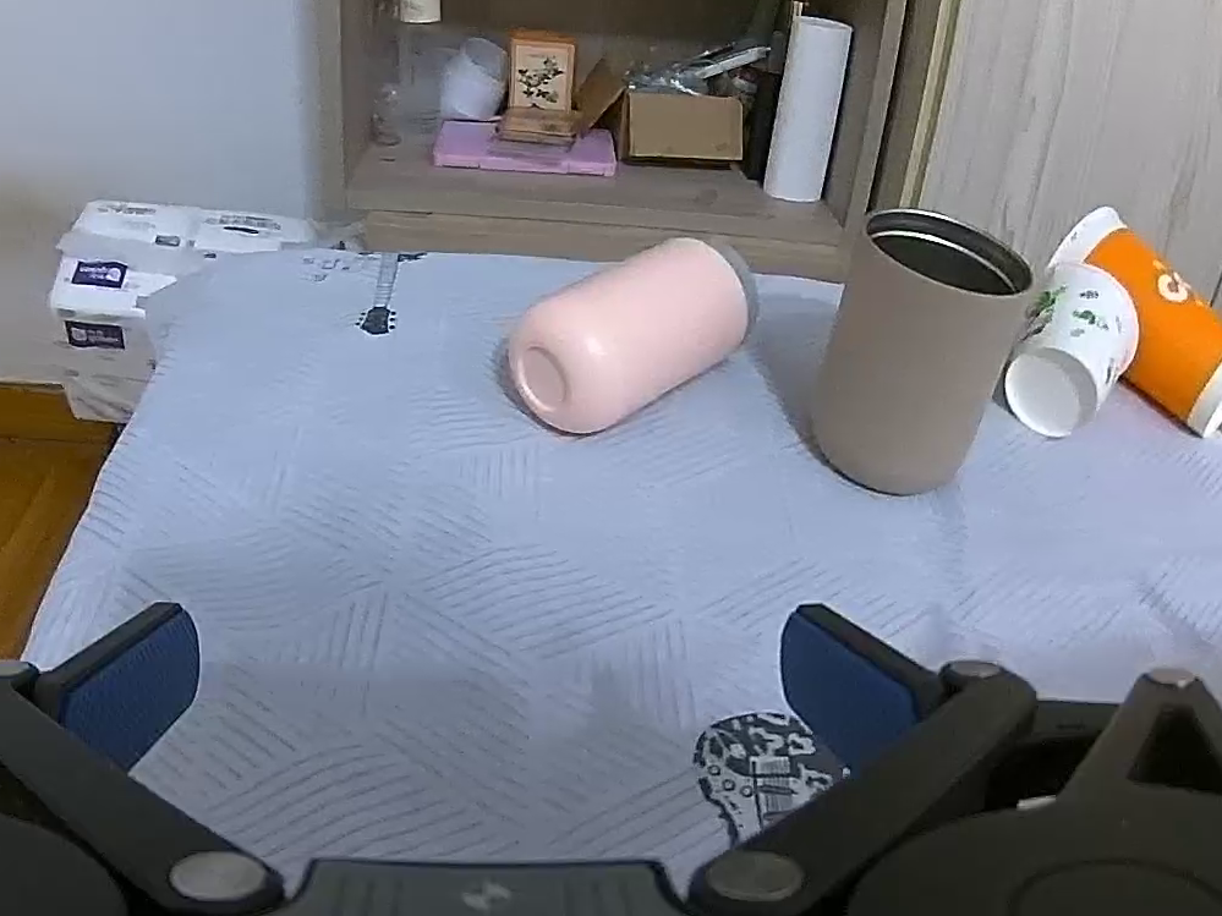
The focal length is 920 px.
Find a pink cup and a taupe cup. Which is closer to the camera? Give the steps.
Pink cup: at (622, 336), depth ≈ 36.6 cm
Taupe cup: at (933, 297), depth ≈ 30.3 cm
Comparison: 30.3 < 36.6
Closer to the camera: taupe cup
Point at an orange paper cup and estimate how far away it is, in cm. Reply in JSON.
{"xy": [1192, 365], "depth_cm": 39.1}
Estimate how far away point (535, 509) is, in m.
0.346
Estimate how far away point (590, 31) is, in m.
0.950
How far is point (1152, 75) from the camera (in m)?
0.592
